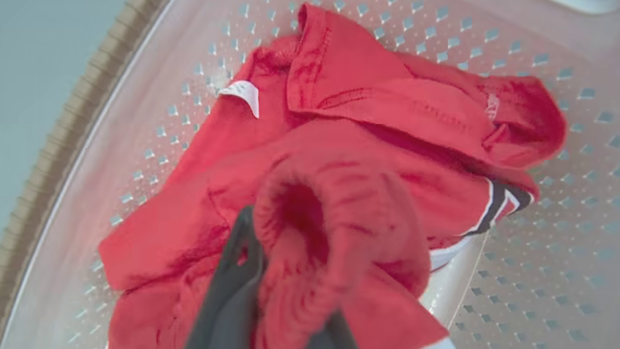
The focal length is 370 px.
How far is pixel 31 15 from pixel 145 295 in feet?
1.022

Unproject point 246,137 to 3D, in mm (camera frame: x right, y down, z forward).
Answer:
(-38, -22, 223)

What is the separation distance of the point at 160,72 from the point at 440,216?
15.1cm

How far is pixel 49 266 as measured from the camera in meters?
0.157

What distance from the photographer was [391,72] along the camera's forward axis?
0.207 meters

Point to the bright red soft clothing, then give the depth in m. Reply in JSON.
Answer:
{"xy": [368, 104], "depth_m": 0.189}

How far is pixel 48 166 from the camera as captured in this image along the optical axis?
141 millimetres

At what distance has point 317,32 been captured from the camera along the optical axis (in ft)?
0.674

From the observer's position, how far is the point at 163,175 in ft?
0.710

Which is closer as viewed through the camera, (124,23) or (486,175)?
(124,23)

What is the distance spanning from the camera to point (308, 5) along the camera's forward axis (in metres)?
0.206

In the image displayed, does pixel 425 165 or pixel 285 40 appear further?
pixel 285 40

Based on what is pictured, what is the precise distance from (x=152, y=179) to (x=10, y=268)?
0.085 m

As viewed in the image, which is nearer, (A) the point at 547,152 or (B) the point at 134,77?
(B) the point at 134,77

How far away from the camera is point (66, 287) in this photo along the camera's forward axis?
0.171 m

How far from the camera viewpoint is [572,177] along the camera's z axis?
0.190m

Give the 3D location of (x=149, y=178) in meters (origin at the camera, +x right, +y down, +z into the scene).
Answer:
(-0.092, 0.002, 0.206)

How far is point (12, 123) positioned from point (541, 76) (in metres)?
0.400

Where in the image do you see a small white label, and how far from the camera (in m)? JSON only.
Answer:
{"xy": [240, 92], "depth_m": 0.222}
